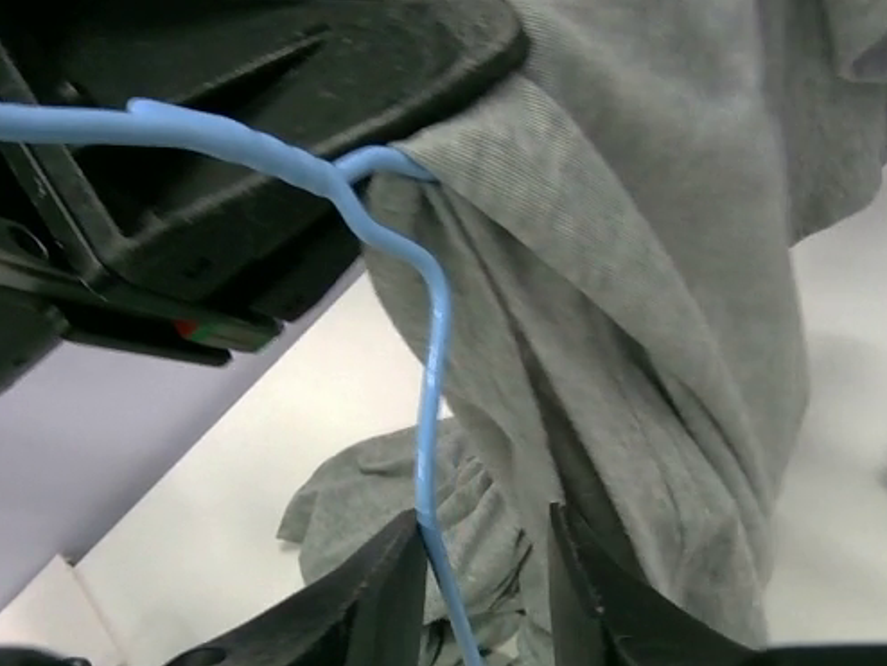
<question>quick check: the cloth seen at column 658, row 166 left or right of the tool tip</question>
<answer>Right.</answer>
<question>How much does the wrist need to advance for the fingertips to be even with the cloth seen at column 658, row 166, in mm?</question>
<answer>Approximately 67 mm.</answer>
